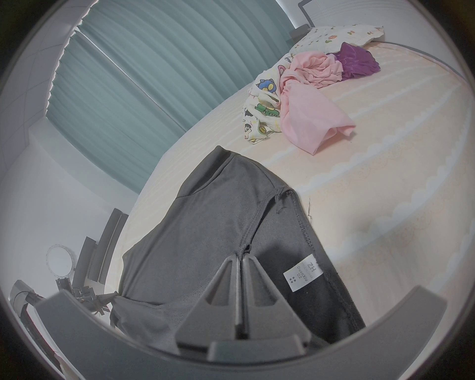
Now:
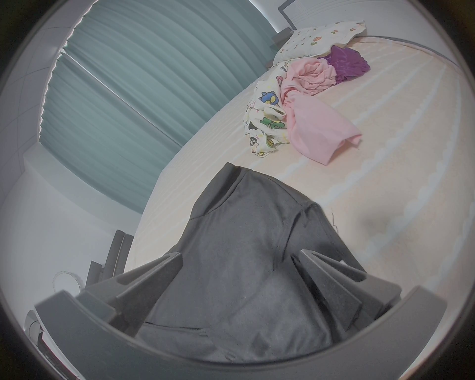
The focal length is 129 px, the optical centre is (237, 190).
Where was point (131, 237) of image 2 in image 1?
[127, 216]
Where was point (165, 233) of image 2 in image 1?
[155, 211]
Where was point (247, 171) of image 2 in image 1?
[235, 155]
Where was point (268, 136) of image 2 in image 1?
[261, 123]
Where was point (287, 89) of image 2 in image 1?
[286, 78]
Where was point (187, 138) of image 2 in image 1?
[192, 123]
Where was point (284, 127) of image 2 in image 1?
[278, 115]
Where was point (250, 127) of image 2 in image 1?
[246, 113]
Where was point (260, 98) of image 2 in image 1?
[257, 84]
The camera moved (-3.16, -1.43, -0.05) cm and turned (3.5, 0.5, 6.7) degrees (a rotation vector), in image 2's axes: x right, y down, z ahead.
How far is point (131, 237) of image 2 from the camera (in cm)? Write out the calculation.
Match in image 1: (127, 216)
Lens distortion: too large to triangulate
Depth by eye ≈ 181.4 cm
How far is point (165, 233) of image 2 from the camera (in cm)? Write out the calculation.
Match in image 1: (155, 211)
Lens distortion: too large to triangulate
Depth by eye ≈ 39.8 cm
